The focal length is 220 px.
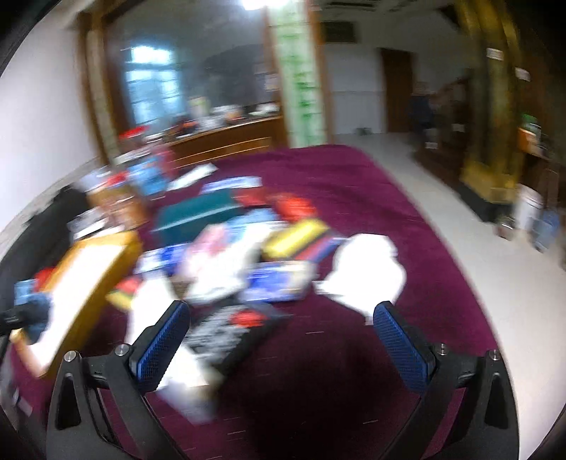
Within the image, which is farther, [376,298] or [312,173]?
[312,173]

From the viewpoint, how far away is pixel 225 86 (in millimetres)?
1123

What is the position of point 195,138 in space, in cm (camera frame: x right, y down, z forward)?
(-52.0, -59.5, 113.4)

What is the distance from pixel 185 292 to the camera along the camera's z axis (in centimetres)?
23.4

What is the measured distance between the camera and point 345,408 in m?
0.128

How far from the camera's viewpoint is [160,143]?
55.8 cm

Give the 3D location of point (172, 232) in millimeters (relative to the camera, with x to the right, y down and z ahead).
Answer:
(-175, -9, 315)

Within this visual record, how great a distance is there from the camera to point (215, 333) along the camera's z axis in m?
0.166

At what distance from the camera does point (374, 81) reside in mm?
3175

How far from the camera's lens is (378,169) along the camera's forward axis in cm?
48.4

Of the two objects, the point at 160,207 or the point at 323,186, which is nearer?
the point at 323,186

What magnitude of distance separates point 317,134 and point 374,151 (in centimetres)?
203.3

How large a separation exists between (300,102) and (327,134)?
268 millimetres

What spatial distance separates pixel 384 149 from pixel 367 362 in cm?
342.8

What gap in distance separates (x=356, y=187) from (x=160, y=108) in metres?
1.592

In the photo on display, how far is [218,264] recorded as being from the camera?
22.3 cm
